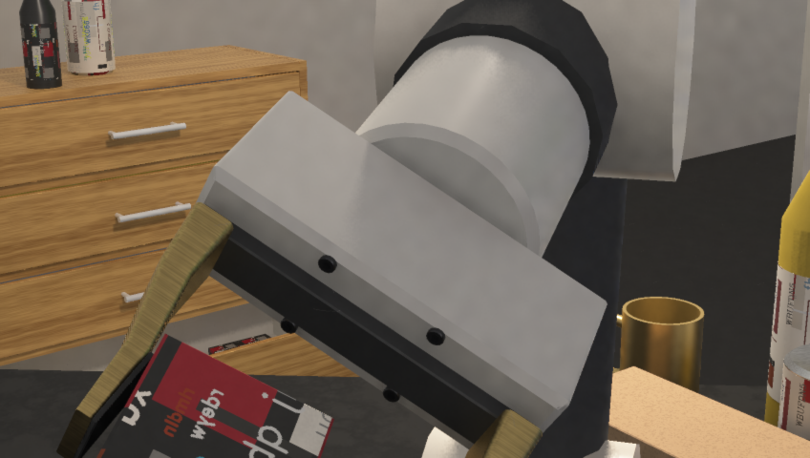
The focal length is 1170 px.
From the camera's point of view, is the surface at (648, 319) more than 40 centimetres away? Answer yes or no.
Yes.
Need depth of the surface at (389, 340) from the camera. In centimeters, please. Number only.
30.7
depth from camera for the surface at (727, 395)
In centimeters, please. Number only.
104.7
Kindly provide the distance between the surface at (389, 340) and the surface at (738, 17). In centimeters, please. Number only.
473.8
